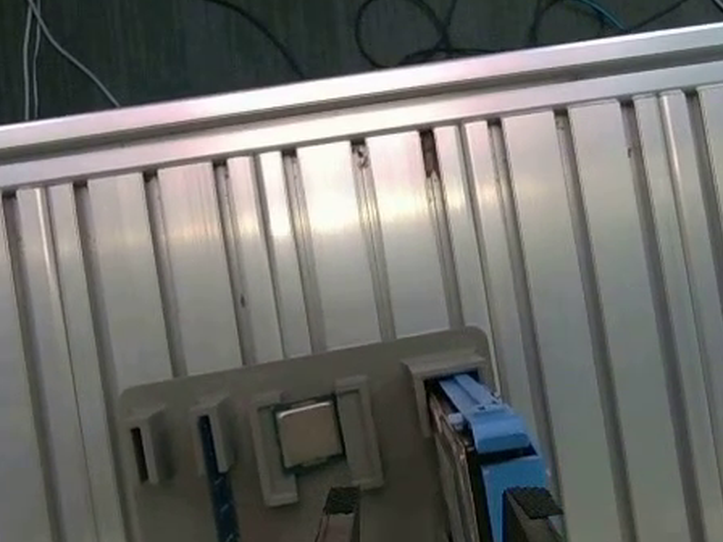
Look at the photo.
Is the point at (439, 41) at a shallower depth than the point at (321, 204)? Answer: No
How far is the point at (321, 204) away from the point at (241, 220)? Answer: ~0.05 m
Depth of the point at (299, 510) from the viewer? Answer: ~0.35 m
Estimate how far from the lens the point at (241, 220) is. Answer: ~0.37 m
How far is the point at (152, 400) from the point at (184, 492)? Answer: ~0.05 m
